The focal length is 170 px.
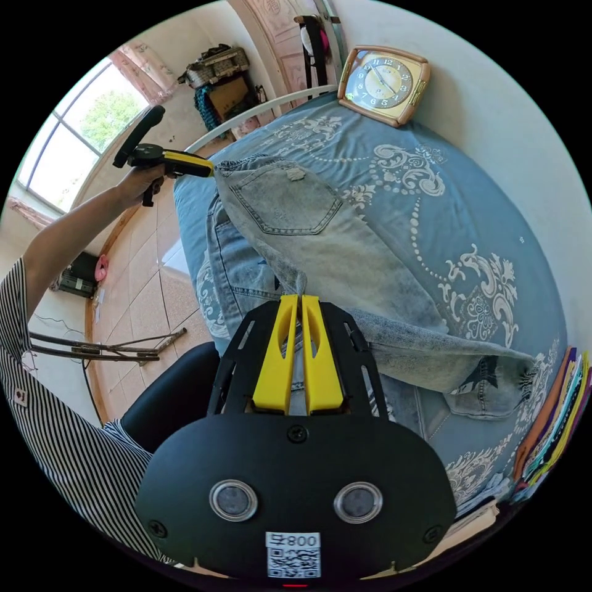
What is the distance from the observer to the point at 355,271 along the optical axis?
12.96 inches

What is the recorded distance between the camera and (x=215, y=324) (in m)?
0.374

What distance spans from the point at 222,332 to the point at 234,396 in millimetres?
340

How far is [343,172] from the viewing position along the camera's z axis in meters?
0.399

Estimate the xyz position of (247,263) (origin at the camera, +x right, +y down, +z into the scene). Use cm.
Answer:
(-11.7, -8.6, 37.6)

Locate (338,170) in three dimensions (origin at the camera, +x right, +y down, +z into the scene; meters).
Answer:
(0.113, -0.372, 0.404)

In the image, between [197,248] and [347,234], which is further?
[197,248]

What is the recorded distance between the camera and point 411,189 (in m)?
0.346

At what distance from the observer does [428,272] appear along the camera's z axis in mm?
304

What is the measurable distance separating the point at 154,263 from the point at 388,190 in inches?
78.68

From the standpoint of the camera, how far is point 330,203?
373mm

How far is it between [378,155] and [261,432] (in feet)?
2.149

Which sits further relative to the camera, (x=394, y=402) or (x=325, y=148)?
(x=325, y=148)

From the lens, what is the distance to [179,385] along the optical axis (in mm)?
311

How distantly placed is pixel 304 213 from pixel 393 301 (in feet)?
0.891

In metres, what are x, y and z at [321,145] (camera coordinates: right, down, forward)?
(0.076, -0.523, 0.442)

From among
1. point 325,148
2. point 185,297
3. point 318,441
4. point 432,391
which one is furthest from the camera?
point 185,297

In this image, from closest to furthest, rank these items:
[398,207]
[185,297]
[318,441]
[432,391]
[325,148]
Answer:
[318,441], [432,391], [398,207], [325,148], [185,297]

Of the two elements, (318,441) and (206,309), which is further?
(206,309)

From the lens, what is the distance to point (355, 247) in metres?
0.338

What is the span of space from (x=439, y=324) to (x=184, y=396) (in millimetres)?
569

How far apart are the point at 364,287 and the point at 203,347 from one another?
0.387 metres

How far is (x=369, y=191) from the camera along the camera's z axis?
1.217 ft
